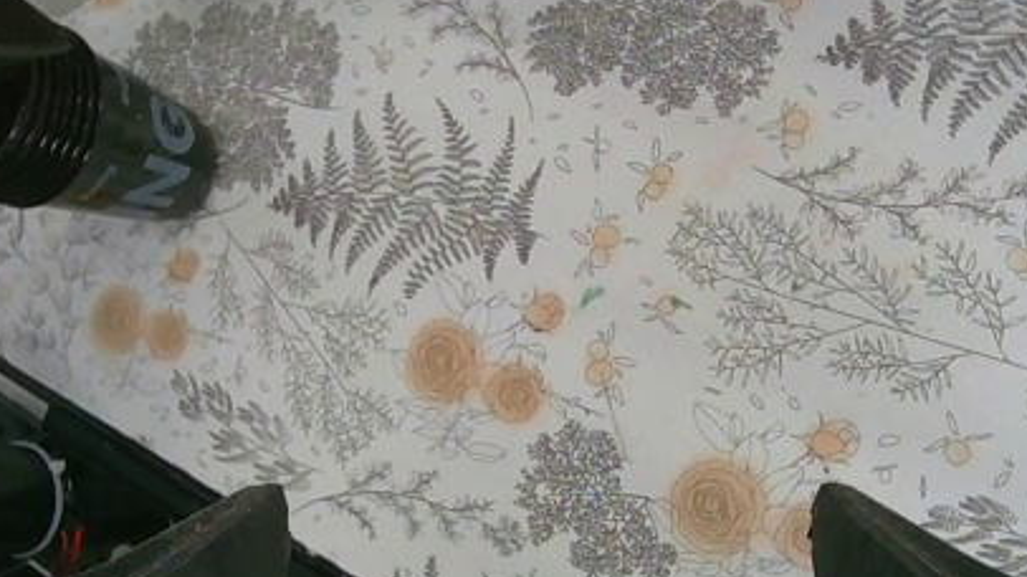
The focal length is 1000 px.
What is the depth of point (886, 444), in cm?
39.2
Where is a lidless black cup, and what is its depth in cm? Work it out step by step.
Pixel: (74, 130)
Opposite edges: (53, 204), (66, 53)
Size in pixels = √((66 − 53)² + (204 − 53)²) = 152 px
Actual size ≈ 7.0 cm
Depth = focal length × actual size ÷ size in pixels = 1000 × 7.0 ÷ 152 = 46.1 cm
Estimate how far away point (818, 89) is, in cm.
41.3
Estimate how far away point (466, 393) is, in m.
0.47
